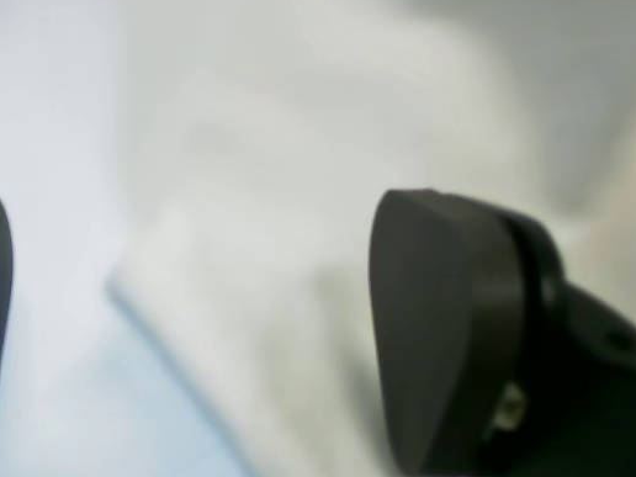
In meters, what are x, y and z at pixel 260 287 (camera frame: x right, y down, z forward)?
(-0.014, 0.011, 0.154)

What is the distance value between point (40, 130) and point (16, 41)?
19mm

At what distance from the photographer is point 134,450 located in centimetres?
16.1

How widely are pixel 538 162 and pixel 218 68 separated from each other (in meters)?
0.071

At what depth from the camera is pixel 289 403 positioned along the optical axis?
160 millimetres

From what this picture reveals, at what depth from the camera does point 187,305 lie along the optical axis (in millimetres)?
153

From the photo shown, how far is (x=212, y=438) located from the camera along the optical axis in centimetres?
15.9

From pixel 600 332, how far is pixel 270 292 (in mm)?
86

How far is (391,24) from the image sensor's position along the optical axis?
0.467 ft

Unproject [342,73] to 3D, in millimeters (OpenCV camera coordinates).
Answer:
(4, -34, 144)

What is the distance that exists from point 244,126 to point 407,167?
3.6 centimetres

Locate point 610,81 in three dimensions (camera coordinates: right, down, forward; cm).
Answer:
(5.9, -3.2, 15.0)

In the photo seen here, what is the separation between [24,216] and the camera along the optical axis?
0.488ft

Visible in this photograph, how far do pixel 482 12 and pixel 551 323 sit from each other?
0.084 metres

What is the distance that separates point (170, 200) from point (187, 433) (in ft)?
0.189

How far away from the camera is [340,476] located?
165 mm

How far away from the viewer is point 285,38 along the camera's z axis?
0.142 meters

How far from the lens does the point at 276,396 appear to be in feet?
0.521
